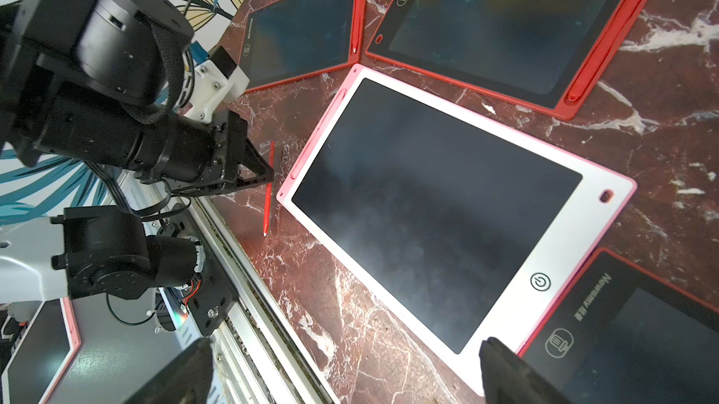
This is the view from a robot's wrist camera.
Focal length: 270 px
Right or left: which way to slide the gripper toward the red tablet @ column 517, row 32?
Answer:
Right
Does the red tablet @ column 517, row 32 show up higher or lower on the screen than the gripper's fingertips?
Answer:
Higher
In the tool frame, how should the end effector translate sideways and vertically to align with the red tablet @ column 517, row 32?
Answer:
0.160 m to the right and 0.104 m up
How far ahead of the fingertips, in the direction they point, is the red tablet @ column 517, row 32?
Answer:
0.230 m
